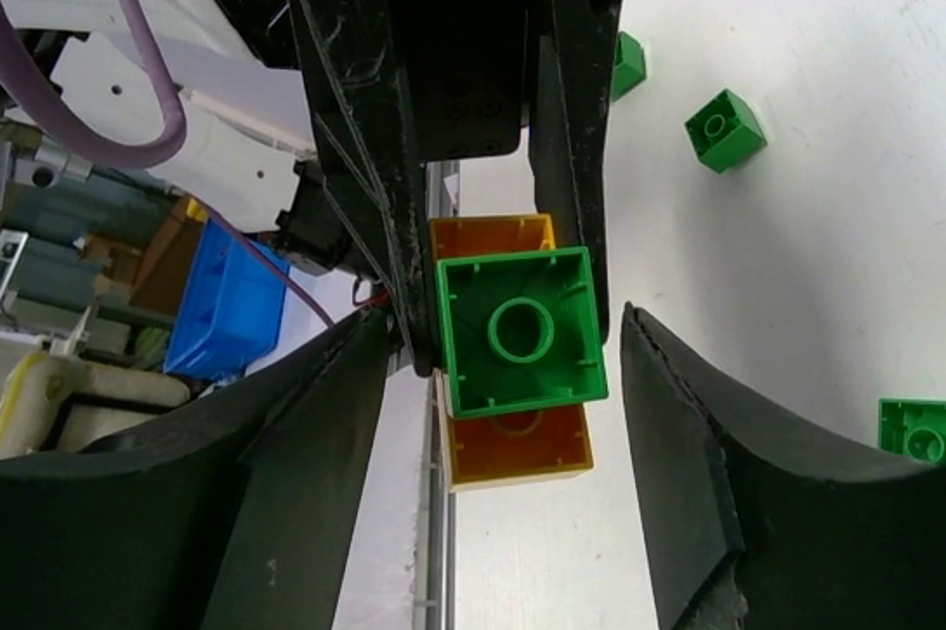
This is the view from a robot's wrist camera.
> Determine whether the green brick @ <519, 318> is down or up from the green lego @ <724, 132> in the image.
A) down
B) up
A
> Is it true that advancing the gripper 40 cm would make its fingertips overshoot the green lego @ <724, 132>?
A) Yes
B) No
A
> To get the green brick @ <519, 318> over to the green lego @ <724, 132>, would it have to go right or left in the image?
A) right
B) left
A
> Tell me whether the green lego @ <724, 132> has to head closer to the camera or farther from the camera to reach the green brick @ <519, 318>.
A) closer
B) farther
A
